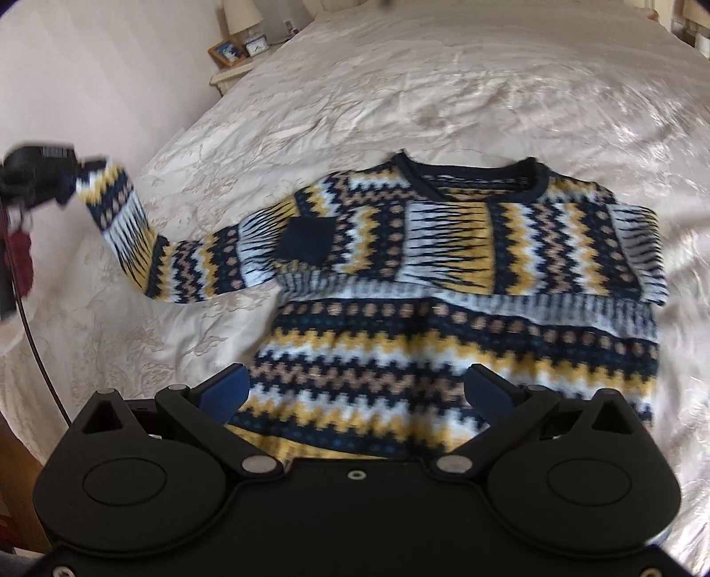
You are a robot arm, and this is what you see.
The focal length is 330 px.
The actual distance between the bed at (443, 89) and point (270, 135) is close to 33.6 cm.
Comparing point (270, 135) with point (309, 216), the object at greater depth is point (270, 135).
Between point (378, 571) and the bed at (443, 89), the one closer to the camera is point (378, 571).
